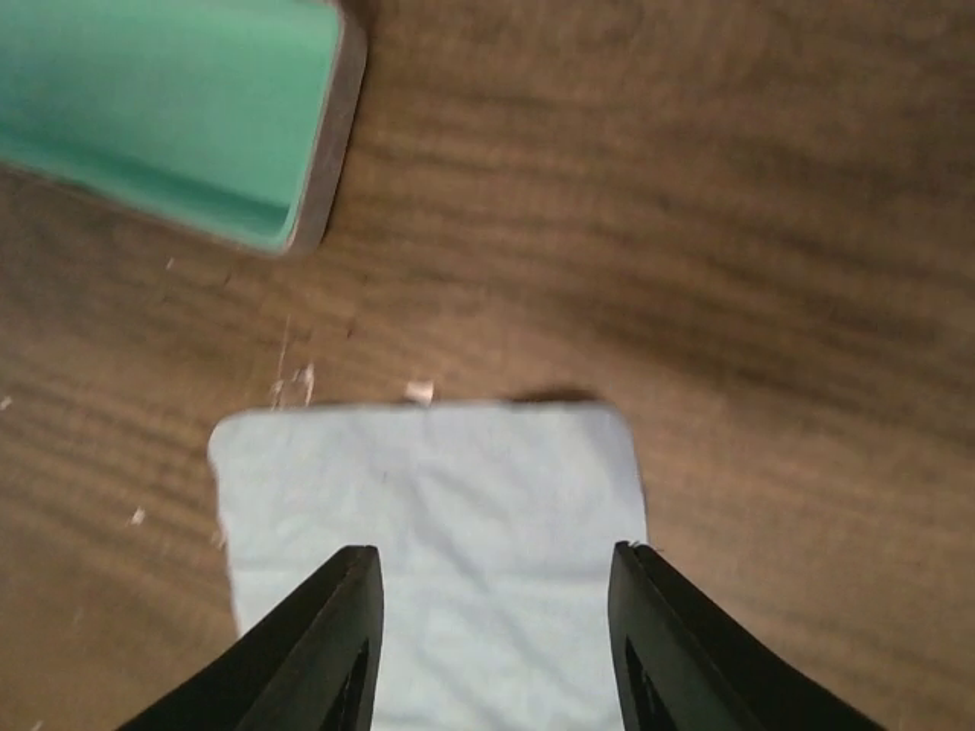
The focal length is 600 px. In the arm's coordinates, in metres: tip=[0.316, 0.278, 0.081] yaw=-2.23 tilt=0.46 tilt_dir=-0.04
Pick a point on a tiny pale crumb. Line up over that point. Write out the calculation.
Tiny pale crumb: pixel (418, 389)
Going straight down, the gripper lands at: (562, 477)
Gap right in the picture ≈ -0.041 m
Gap up in the picture ≈ 0.022 m
Picture right, in the arm's axes = (cos(yaw), sin(yaw)) = (cos(-2.23), sin(-2.23)) = (-0.612, -0.790)
Picture up, in the arm's axes = (-sin(yaw), cos(yaw)) = (0.790, -0.612)
Move = gap right × picture right + gap up × picture up = -0.041 × (-0.612, -0.790) + 0.022 × (0.790, -0.612) = (0.042, 0.019) m
Target = tip + move = (0.316, 0.278) + (0.042, 0.019) = (0.358, 0.297) m
Length of the move = √(0.042² + 0.019²) = 0.046 m
Already lined up (within 0.02 m)? 0.046 ≥ 0.02, so no
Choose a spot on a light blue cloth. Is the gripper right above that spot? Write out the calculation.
Light blue cloth: pixel (495, 509)
Going straight down, the gripper lands at: (562, 477)
Gap right in the picture ≈ -0.018 m
Gap up in the picture ≈ -0.010 m
Picture right, in the arm's axes = (cos(yaw), sin(yaw)) = (cos(-2.23), sin(-2.23)) = (-0.612, -0.790)
Picture up, in the arm's axes = (-sin(yaw), cos(yaw)) = (0.790, -0.612)
Move = gap right × picture right + gap up × picture up = -0.018 × (-0.612, -0.790) + (-0.010) × (0.790, -0.612) = (0.003, 0.020) m
Target = tip + move = (0.316, 0.278) + (0.003, 0.020) = (0.319, 0.298) m
Length of the move = √(0.003² + 0.020²) = 0.02022 m
Lined up (within 0.02 m)? 0.02022 ≥ 0.02, so no
